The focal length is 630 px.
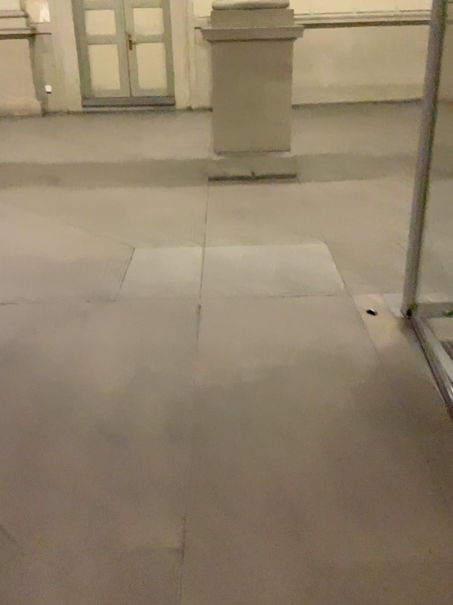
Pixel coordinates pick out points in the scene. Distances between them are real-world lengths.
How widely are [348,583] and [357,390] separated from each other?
98 centimetres

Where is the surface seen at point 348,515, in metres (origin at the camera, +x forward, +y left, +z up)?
(2.02, -0.39, -0.67)

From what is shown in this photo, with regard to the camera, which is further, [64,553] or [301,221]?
[301,221]

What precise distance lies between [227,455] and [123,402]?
1.85ft

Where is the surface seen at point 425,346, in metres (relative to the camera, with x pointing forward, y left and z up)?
(3.04, -0.95, -0.21)

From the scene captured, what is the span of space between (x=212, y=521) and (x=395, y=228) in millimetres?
3122

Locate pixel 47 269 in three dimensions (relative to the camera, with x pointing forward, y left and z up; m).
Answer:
(4.00, 1.15, 0.21)

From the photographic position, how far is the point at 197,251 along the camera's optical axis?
13.8 ft

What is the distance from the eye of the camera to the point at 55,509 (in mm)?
2064

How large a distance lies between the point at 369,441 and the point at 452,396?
18.4 inches

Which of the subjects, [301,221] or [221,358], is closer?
[221,358]

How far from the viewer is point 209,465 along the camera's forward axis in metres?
2.26

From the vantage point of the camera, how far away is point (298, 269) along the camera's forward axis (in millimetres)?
3863

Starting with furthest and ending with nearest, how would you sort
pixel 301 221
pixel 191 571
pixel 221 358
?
pixel 301 221 > pixel 221 358 > pixel 191 571

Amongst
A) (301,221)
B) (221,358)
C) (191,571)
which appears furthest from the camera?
(301,221)

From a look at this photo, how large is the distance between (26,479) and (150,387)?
27.6 inches

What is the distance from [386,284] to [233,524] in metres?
2.06

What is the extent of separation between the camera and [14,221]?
16.0ft

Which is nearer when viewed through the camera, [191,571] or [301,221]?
[191,571]

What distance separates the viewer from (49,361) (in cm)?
296

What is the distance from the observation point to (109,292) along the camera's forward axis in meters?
3.64

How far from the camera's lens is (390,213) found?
4863 mm

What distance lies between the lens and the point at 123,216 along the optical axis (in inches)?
194
